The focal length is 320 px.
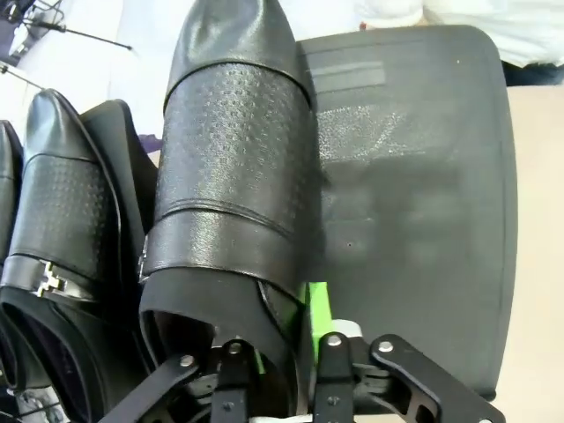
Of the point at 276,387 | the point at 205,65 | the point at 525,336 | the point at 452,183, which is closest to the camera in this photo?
the point at 276,387

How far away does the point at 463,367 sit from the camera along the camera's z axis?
0.178 m

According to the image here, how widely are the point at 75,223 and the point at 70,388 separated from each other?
0.406ft

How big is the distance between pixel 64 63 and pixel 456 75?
2.631 m

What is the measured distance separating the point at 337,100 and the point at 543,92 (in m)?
0.240

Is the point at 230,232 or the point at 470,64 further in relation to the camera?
the point at 470,64

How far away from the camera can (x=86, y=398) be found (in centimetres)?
15.8

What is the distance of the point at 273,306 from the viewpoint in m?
0.110

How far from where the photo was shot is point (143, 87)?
151.7cm

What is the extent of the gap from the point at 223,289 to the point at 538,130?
1.000 feet

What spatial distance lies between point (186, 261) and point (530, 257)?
0.280 metres

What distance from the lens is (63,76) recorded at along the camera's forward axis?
5.878 feet

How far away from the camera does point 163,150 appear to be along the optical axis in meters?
0.141

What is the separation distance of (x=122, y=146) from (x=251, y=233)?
6.07 inches

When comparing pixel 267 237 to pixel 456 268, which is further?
pixel 456 268

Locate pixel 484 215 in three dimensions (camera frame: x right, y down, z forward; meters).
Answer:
(0.115, -0.001, 0.159)

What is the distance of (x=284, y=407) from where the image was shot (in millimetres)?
105

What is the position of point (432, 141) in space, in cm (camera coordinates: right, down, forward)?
(8.1, -4.1, 16.0)

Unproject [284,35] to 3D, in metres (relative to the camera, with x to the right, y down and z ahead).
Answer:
(0.000, -0.091, 0.144)

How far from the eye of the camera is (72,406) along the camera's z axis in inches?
6.66

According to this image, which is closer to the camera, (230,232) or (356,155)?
(230,232)

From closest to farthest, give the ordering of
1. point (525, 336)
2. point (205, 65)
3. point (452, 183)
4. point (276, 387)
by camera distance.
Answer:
point (276, 387)
point (205, 65)
point (452, 183)
point (525, 336)

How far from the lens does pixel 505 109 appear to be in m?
0.143
